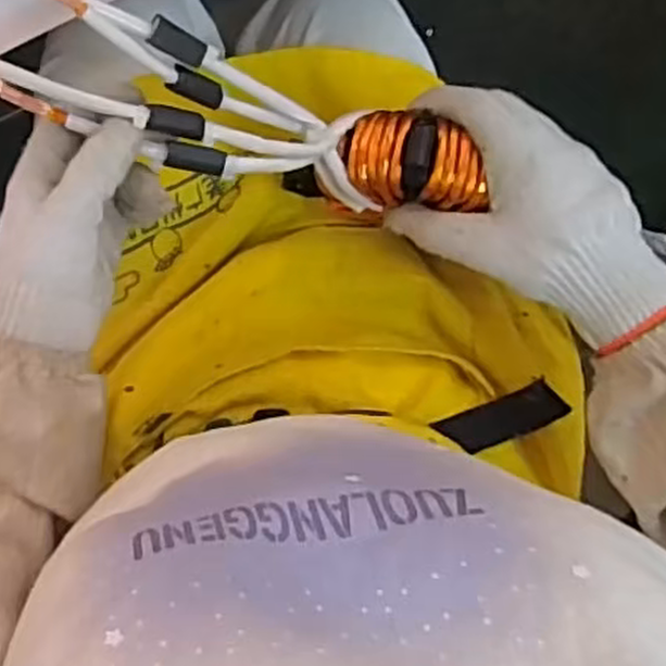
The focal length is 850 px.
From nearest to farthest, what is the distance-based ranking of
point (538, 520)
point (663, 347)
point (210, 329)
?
point (538, 520) < point (663, 347) < point (210, 329)

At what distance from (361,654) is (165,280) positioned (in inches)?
12.95

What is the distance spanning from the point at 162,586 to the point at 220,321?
0.278 m

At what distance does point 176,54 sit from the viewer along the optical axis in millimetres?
411

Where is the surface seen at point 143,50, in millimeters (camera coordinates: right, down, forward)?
(-95, -142, 401)

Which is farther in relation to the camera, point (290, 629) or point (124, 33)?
point (124, 33)

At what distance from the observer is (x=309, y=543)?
0.284 metres

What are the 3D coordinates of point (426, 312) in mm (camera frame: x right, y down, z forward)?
(55, -17, 551)

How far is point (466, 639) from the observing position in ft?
0.869

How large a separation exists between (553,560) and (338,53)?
0.392 metres

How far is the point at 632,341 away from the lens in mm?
445

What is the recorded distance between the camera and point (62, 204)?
1.260 feet

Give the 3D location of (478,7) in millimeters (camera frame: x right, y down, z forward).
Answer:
(232, -527, 1348)

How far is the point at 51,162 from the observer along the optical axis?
40.2cm

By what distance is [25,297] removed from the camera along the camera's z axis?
0.387 meters

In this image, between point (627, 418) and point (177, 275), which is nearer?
point (627, 418)

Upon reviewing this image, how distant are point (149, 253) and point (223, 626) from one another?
1.102ft

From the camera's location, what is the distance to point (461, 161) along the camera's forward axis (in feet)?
1.496

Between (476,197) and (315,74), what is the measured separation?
176 millimetres

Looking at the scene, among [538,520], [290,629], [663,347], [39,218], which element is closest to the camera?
[290,629]

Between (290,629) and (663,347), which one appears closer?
(290,629)

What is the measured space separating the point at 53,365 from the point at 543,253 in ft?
0.812

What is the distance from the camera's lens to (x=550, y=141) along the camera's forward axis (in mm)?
455
